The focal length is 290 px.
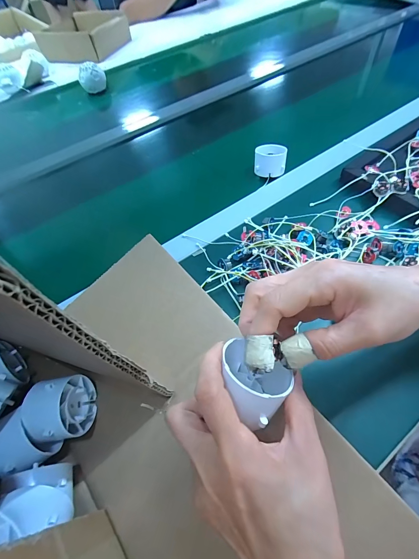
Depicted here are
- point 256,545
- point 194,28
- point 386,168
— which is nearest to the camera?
point 256,545

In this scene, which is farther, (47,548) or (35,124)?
(35,124)

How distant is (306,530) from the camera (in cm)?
13.8

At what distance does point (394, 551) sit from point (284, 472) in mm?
99

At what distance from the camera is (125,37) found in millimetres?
945

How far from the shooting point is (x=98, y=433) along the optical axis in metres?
0.26

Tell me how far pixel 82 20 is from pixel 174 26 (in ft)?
1.48

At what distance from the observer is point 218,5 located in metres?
1.17

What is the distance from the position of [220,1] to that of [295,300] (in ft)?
5.00

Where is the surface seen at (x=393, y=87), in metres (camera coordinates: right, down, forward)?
(0.750, -0.784, 1.166)

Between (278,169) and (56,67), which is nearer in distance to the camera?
(278,169)

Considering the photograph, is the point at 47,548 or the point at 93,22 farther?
the point at 93,22

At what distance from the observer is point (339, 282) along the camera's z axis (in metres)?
0.16

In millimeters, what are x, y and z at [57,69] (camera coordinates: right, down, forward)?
(-458, -635, 863)

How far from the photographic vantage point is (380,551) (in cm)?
17.6

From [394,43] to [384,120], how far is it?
2.172 feet

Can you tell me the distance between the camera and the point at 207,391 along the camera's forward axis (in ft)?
0.52

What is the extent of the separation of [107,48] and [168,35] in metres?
0.40

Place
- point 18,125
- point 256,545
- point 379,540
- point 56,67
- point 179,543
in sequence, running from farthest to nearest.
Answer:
point 56,67
point 18,125
point 179,543
point 379,540
point 256,545

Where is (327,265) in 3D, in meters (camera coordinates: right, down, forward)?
(0.070, -0.008, 0.168)

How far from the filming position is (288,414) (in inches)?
7.01

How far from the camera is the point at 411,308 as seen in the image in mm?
164

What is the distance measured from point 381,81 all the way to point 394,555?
1.46 m
